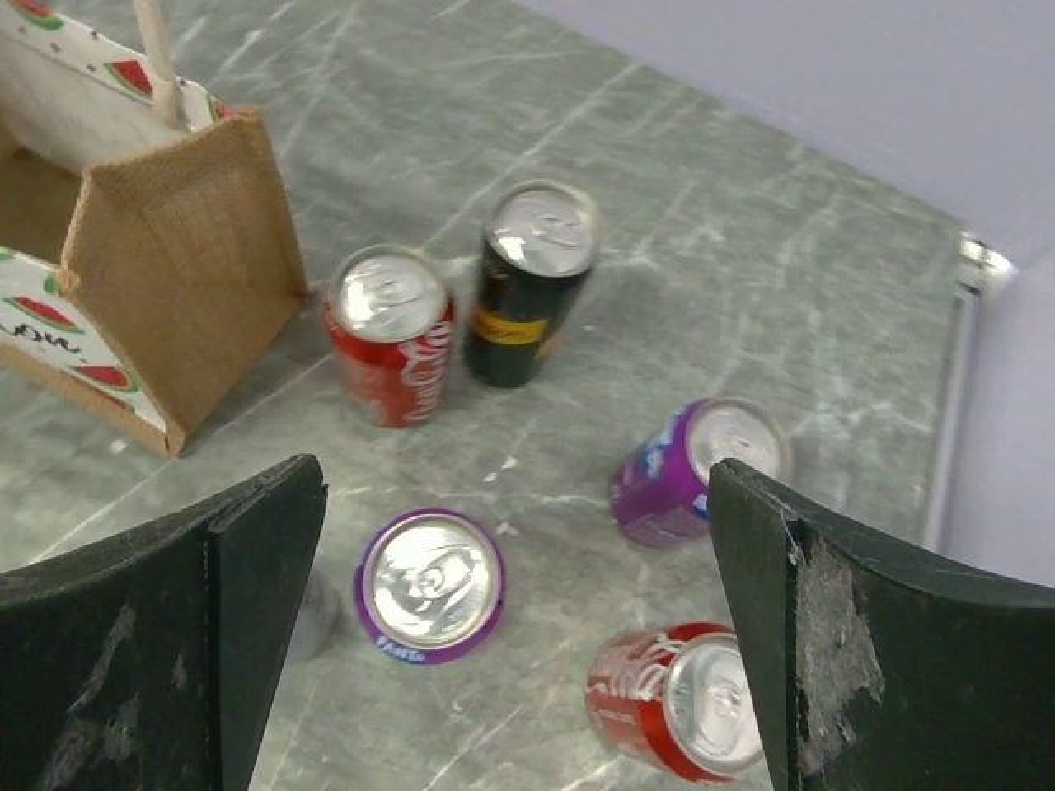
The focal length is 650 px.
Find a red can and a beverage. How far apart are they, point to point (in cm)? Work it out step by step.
Red can: at (389, 305), depth ≈ 30.9 cm
Beverage: at (431, 575), depth ≈ 26.5 cm
Gap across the image ≈ 11.9 cm
Depth gap = 30.9 − 26.5 = 4.4 cm
Straight-line distance = √(gap across the image² + depth gap²) = √(11.9² + 4.4²) = 12.7 cm
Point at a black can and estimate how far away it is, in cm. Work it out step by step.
Position in the image: (544, 226)
Edge pixels: (480, 276), (579, 293)
Span in the image = √((579 − 480)² + (293 − 276)²) = 100 px
Physical span ≈ 4.9 cm
Distance from the camera = focal length × physical span ÷ span in the image = 650 × 4.9 ÷ 100 = 31.9 cm
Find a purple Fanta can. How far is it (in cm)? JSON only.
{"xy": [661, 493], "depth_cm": 33.0}
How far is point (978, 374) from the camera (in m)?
0.541
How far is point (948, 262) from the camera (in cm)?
54.9
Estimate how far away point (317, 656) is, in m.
0.347
